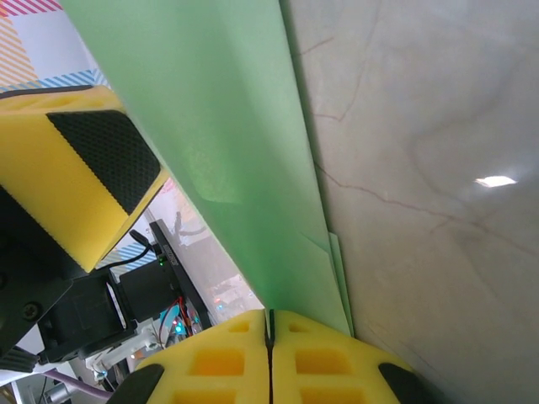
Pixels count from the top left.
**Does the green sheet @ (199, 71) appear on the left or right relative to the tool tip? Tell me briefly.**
My answer: left.

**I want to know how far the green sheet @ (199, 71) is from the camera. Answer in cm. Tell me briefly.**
Depth: 6 centimetres.

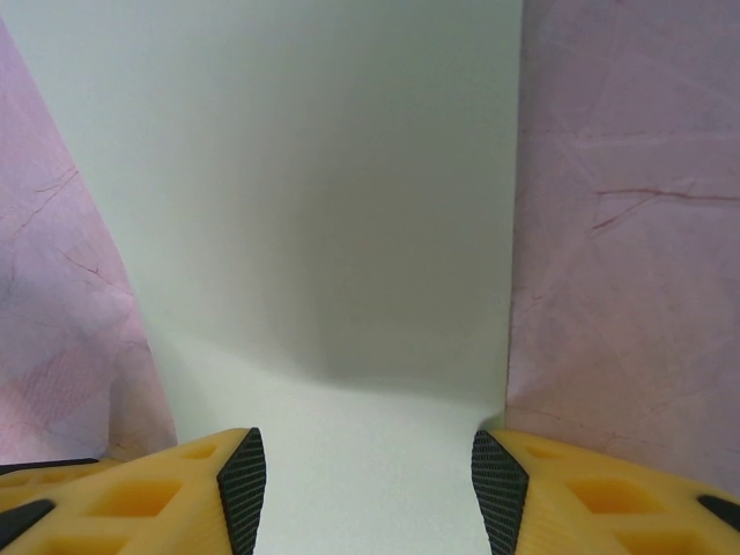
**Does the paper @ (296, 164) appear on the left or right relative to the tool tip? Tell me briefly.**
My answer: left.

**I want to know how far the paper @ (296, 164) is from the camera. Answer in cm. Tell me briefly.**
Depth: 8 centimetres.

